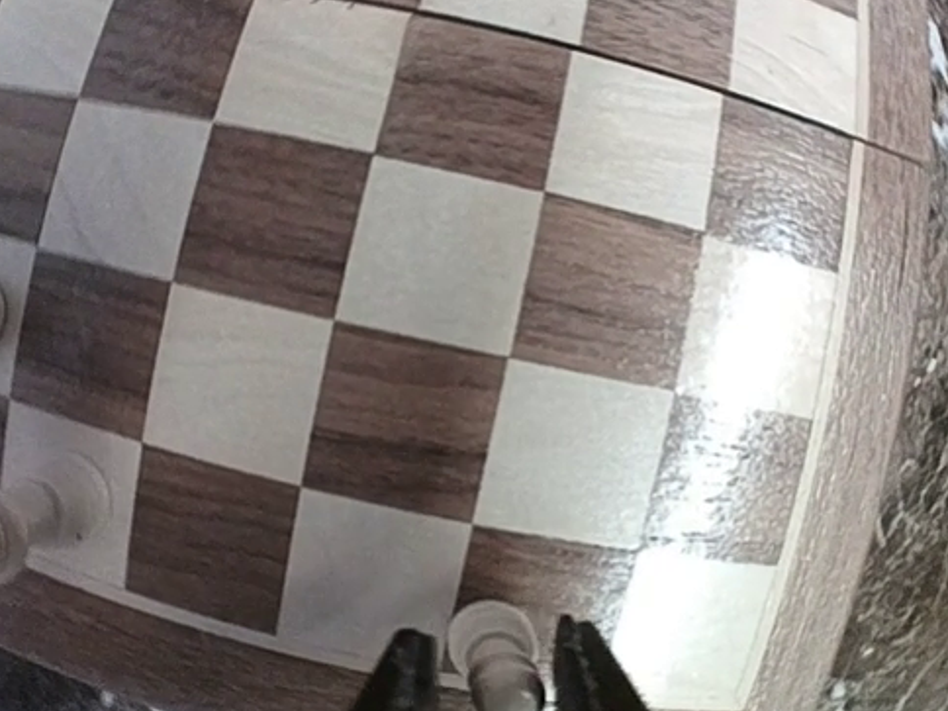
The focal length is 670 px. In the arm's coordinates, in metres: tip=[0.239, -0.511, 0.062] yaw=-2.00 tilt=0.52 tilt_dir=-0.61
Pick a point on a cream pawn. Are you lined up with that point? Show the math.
Cream pawn: at (502, 663)
Where the gripper would land: (495, 645)
Offset right in the picture ≈ 0.001 m
Offset up in the picture ≈ -0.003 m
Picture right, in the arm's axes = (cos(yaw), sin(yaw)) = (cos(-2.00), sin(-2.00)) = (-0.416, -0.909)
Picture up, in the arm's axes = (-sin(yaw), cos(yaw)) = (0.909, -0.416)
Move = offset right × picture right + offset up × picture up = 0.001 × (-0.416, -0.909) + (-0.003) × (0.909, -0.416) = (-0.003, 0.000) m
New position = tip + move = (0.239, -0.511) + (-0.003, 0.000) = (0.236, -0.511) m
Length of the move = √((-0.003)² + 0.000²) = 0.003 m
Lined up (within 0.02 m)? 0.003 < 0.02, so yes
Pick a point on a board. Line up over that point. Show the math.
Board: at (439, 236)
Where the gripper would land: (495, 645)
Offset right in the picture ≈ -0.008 m
Offset up in the picture ≈ 0.067 m
Picture right, in the arm's axes = (cos(yaw), sin(yaw)) = (cos(-2.00), sin(-2.00)) = (-0.416, -0.909)
Picture up, in the arm's axes = (-sin(yaw), cos(yaw)) = (0.909, -0.416)
Move = offset right × picture right + offset up × picture up = -0.008 × (-0.416, -0.909) + 0.067 × (0.909, -0.416) = (0.064, -0.021) m
New position = tip + move = (0.239, -0.511) + (0.064, -0.021) = (0.303, -0.532) m
Length of the move = √(0.064² + (-0.021)²) = 0.067 m
Already lined up (within 0.02 m)? 0.067 ≥ 0.02, so no
